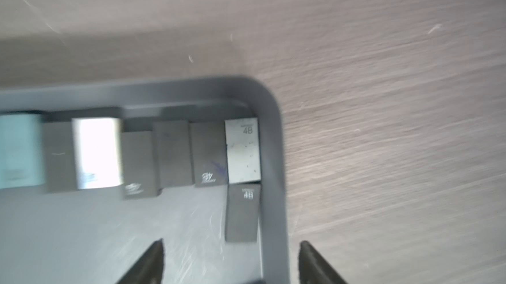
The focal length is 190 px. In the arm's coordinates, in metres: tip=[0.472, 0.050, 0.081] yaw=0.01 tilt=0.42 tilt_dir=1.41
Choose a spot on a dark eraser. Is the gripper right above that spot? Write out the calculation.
Dark eraser: at (241, 214)
Spot straight below the gripper: (231, 204)
Offset right in the picture ≈ 0.009 m
Offset up in the picture ≈ -0.008 m
Picture right, in the arm's axes = (cos(yaw), sin(yaw)) = (cos(0.01), sin(0.01)) = (1.000, 0.010)
Picture up, in the arm's axes = (-sin(yaw), cos(yaw)) = (-0.010, 1.000)
Move = offset right × picture right + offset up × picture up = 0.009 × (1.000, 0.010) + (-0.008) × (-0.010, 1.000) = (0.009, -0.008) m
Goal = tip + move = (0.472, 0.050) + (0.009, -0.008) = (0.481, 0.042) m
Length of the move = √(0.009² + (-0.008)²) = 0.012 m
Lined up (within 0.02 m)? 0.012 < 0.02, so yes
